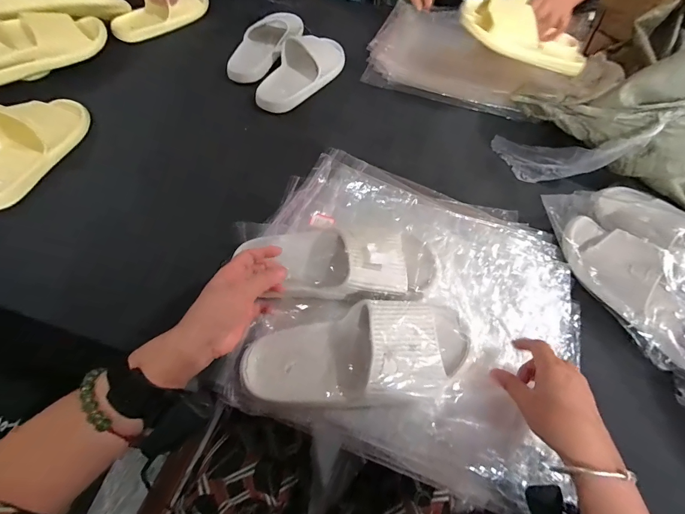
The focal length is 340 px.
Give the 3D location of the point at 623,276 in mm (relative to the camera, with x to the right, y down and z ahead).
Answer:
(375, 26, 456)

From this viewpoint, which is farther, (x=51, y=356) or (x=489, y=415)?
(x=51, y=356)

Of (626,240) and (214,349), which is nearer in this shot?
(214,349)

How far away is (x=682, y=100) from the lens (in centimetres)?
51.1

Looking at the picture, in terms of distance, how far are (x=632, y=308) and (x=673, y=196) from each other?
28.2 cm

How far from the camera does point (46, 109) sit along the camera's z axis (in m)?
0.62

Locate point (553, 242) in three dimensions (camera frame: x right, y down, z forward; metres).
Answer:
(0.331, -0.023, 0.534)

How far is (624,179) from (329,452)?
1.05m

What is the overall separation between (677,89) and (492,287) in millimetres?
414

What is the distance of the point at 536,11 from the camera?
619mm

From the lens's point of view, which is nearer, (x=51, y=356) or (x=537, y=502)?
(x=537, y=502)

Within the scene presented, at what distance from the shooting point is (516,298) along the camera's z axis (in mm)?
472

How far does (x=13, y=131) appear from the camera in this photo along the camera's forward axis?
56.6 cm

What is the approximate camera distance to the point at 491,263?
49.5 cm

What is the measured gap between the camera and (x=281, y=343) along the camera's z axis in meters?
0.42

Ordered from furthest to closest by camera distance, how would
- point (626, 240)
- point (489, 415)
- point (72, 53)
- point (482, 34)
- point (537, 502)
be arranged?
1. point (72, 53)
2. point (482, 34)
3. point (626, 240)
4. point (489, 415)
5. point (537, 502)

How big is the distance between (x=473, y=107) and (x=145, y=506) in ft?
4.42

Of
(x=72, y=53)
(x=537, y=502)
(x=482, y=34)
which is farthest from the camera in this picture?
(x=72, y=53)

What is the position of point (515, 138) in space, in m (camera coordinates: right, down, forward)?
(0.346, -0.238, 0.683)

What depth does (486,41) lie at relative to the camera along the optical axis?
0.61m

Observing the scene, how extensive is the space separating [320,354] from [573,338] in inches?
13.71

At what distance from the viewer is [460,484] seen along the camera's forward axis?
0.37 metres

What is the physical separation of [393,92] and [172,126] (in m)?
0.45
